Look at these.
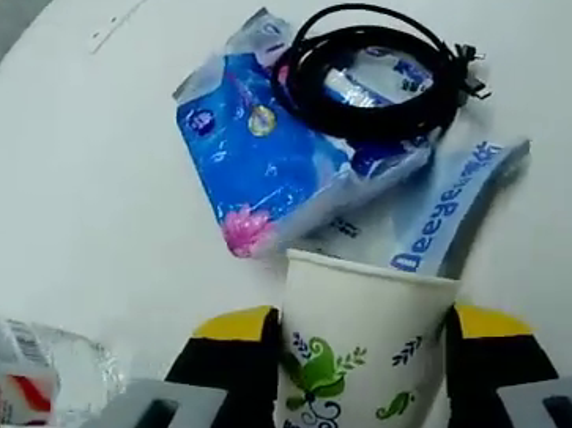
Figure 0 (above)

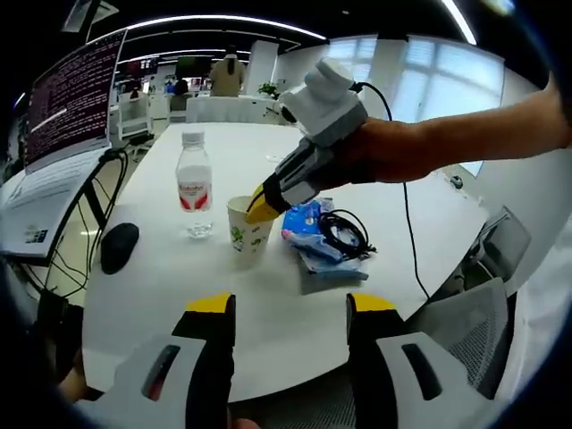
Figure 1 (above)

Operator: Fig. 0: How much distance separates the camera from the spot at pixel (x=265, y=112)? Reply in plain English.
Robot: It's about 18.1cm away.
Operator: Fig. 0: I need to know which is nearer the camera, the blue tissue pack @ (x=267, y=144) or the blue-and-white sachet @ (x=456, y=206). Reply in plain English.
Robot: The closer one is the blue-and-white sachet.
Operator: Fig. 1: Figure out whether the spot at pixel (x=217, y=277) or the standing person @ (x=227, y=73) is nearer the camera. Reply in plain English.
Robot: It's the spot at pixel (x=217, y=277).
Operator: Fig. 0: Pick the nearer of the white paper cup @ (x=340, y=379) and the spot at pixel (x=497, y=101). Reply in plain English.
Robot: It's the white paper cup @ (x=340, y=379).
